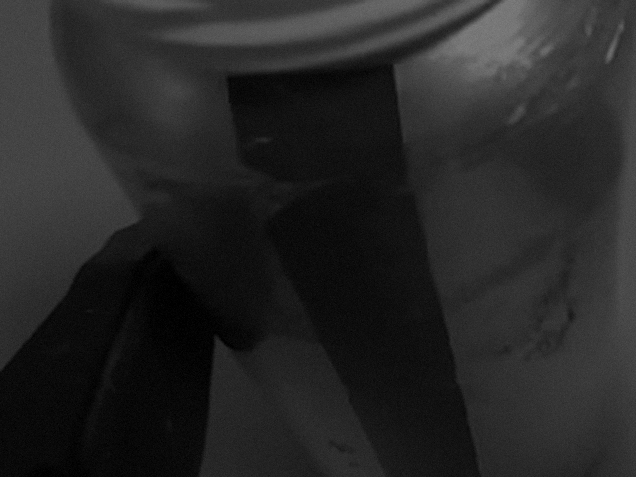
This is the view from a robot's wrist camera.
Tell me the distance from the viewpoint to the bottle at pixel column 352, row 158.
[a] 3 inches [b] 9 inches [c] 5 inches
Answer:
a
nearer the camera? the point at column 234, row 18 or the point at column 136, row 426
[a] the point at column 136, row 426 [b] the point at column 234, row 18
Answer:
b
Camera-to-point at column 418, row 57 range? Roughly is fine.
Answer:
3 inches
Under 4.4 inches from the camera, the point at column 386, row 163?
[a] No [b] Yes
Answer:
b
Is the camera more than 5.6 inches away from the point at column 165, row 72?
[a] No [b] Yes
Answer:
a
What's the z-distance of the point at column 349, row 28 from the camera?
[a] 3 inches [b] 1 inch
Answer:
a
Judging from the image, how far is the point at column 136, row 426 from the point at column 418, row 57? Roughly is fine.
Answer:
2 inches
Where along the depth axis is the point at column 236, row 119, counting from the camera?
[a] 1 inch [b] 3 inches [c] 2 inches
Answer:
b
